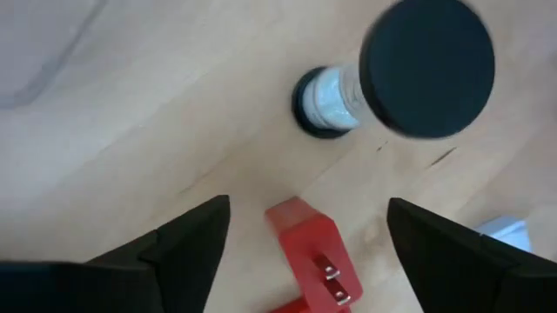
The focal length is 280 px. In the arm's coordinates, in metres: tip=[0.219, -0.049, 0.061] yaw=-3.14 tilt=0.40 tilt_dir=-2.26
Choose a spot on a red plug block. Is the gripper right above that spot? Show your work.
Red plug block: pixel (306, 231)
Going straight down, the gripper lands at: (267, 184)
Gap right in the picture ≈ 0.007 m
Gap up in the picture ≈ -0.015 m
Picture right, in the arm's axes = (cos(yaw), sin(yaw)) = (cos(-3.14), sin(-3.14)) = (-1.000, -0.002)
Picture up, in the arm's axes = (-sin(yaw), cos(yaw)) = (0.002, -1.000)
Move = gap right × picture right + gap up × picture up = 0.007 × (-1.000, -0.002) + (-0.015) × (0.002, -1.000) = (-0.007, 0.015) m
Target = tip + move = (0.219, -0.049) + (-0.007, 0.015) = (0.212, -0.034) m
Distance to move = √((-0.007)² + 0.015²) = 0.017 m
Lined up (within 0.02 m)? 0.017 < 0.02, so yes
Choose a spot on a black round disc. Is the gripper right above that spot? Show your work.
Black round disc: pixel (428, 56)
Going straight down, the gripper lands at: (267, 184)
Gap right in the picture ≈ 0.029 m
Gap up in the picture ≈ 0.051 m
Picture right, in the arm's axes = (cos(yaw), sin(yaw)) = (cos(-3.14), sin(-3.14)) = (-1.000, -0.002)
Picture up, in the arm's axes = (-sin(yaw), cos(yaw)) = (0.002, -1.000)
Move = gap right × picture right + gap up × picture up = 0.029 × (-1.000, -0.002) + 0.051 × (0.002, -1.000) = (-0.029, -0.051) m
Target = tip + move = (0.219, -0.049) + (-0.029, -0.051) = (0.190, -0.100) m
Distance to move = √((-0.029)² + (-0.051)²) = 0.059 m
Lined up (within 0.02 m)? 0.059 ≥ 0.02, so no
